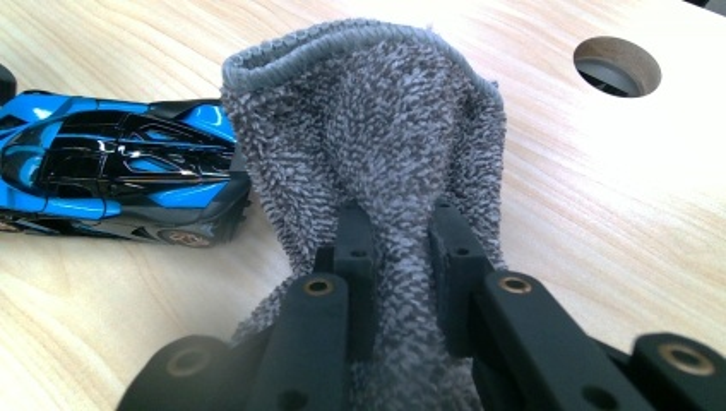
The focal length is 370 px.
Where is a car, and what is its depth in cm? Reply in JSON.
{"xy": [120, 175], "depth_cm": 15.1}
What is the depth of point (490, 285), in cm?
7.0
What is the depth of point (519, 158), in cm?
19.0
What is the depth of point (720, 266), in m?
0.165
